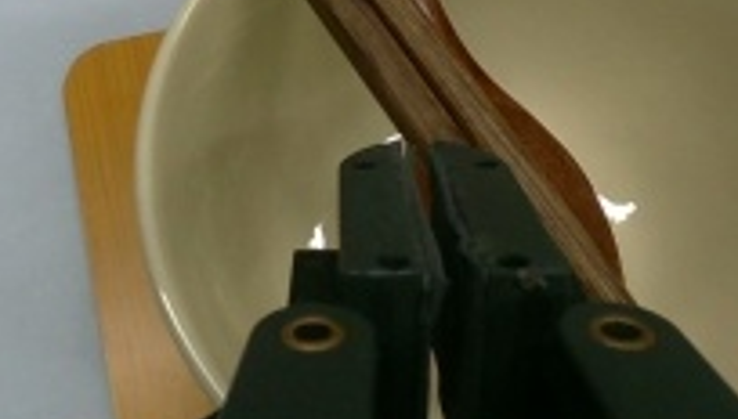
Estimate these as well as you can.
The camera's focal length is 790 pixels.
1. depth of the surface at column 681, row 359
around 67mm
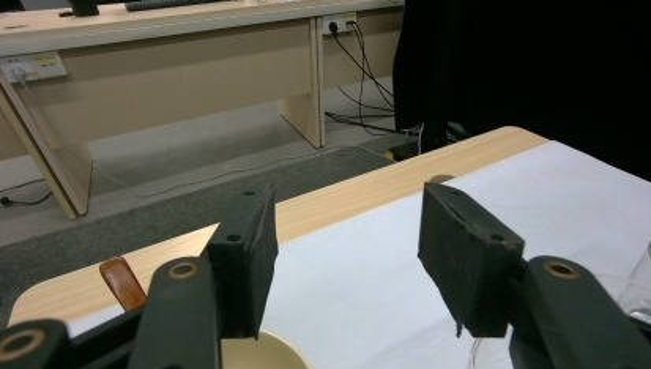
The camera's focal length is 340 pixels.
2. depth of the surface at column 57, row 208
around 1541mm
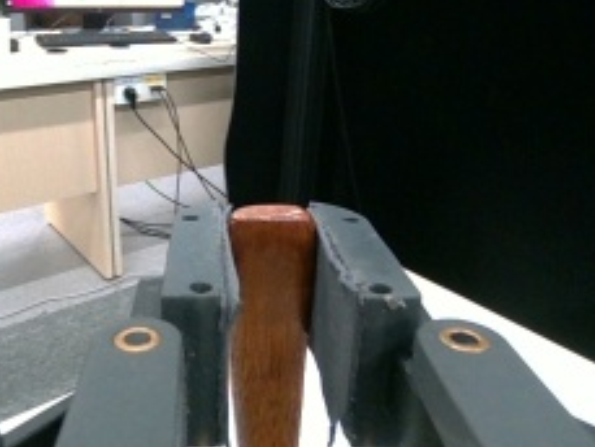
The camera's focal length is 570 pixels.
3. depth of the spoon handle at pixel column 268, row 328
around 108mm
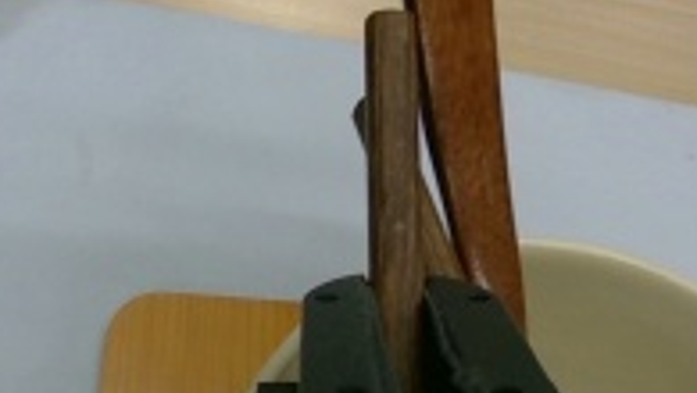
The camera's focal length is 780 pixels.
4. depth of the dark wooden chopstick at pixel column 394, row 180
around 99mm
